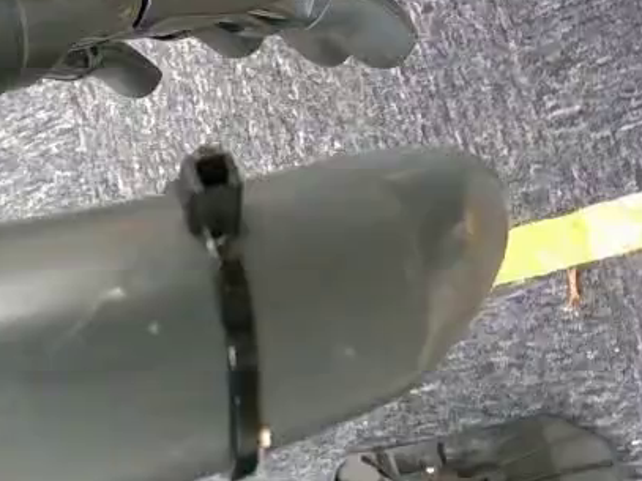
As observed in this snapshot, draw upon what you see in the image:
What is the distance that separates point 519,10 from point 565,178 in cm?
15.9

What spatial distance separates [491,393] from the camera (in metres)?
0.608

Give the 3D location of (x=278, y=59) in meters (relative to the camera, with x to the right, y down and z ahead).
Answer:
(-0.046, -0.188, 0.707)

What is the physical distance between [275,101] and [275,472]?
1.207 feet

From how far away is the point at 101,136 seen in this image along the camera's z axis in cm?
76.7

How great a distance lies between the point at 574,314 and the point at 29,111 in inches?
25.31

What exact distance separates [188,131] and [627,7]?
1.396ft

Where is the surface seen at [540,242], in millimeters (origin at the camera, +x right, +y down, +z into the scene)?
(182, 1, 607)

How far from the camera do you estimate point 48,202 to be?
0.783 metres

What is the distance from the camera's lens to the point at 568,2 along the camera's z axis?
621 mm

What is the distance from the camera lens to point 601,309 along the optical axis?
1.931 feet

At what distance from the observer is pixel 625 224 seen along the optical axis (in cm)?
58.9

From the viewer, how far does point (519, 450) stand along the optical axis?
592mm

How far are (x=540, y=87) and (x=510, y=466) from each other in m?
0.322

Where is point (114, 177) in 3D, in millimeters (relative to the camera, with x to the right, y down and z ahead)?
(-235, -72, 756)

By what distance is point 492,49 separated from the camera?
2.093 ft

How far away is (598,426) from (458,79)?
317 mm

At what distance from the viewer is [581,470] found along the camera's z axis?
0.578m
